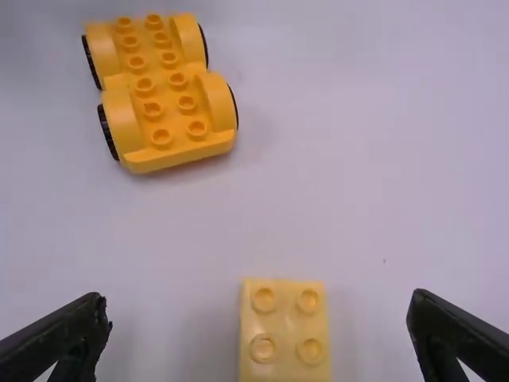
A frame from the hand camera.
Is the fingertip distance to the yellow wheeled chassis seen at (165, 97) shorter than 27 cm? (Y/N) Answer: Y
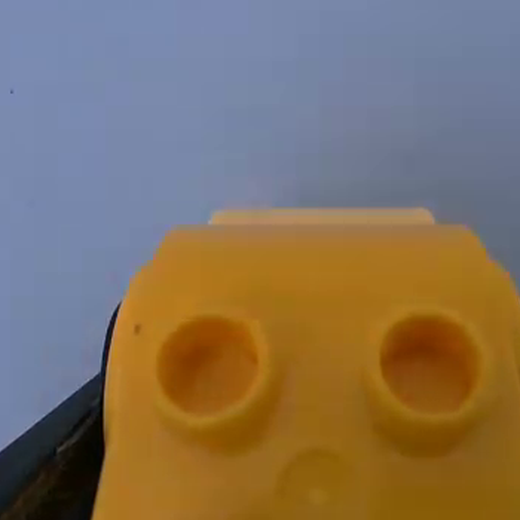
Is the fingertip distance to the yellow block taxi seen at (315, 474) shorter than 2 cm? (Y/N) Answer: N
